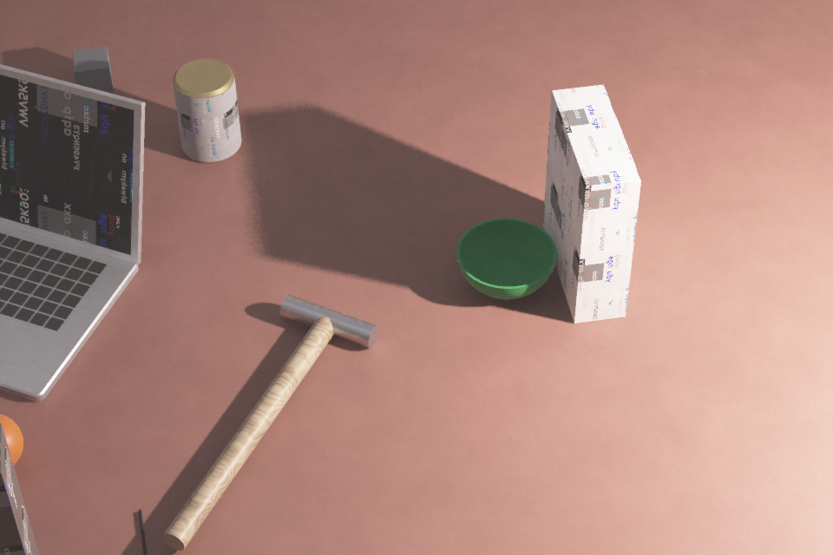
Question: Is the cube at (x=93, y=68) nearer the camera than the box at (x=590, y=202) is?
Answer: no

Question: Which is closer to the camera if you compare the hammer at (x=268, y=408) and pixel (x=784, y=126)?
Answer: the hammer at (x=268, y=408)

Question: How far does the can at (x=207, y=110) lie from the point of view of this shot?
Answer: 2.01m

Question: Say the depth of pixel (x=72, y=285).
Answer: 1.91m

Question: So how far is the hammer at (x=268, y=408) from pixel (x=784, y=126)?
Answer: 0.78m

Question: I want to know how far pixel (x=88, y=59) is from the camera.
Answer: 2.15m

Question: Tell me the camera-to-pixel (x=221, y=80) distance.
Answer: 2.02m

